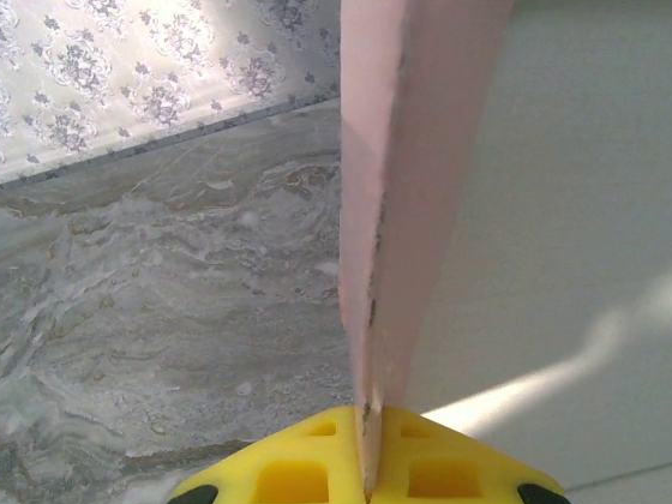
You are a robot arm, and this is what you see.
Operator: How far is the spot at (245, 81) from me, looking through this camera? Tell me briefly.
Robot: About 21.8 inches from the camera.
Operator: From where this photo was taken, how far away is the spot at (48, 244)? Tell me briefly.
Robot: 19.2 inches or so.
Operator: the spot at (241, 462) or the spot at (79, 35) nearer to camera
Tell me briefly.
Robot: The spot at (241, 462), I think.
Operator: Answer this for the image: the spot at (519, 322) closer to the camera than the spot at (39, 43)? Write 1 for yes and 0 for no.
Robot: 1
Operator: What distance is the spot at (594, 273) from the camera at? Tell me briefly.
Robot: About 3.8 inches.
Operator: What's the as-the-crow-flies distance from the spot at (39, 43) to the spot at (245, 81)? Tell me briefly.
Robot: Just about 8.2 inches.
